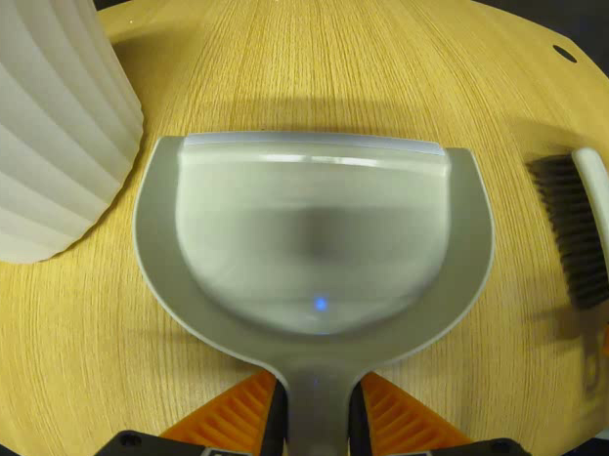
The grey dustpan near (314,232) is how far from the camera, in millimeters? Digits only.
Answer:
168
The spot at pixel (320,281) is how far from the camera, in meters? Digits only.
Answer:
0.161
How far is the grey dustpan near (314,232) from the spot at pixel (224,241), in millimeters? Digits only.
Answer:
50
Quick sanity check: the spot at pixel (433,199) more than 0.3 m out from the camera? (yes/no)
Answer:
no
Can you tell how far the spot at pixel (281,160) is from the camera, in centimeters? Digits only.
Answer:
17.4
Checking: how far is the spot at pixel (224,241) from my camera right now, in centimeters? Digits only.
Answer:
16.5
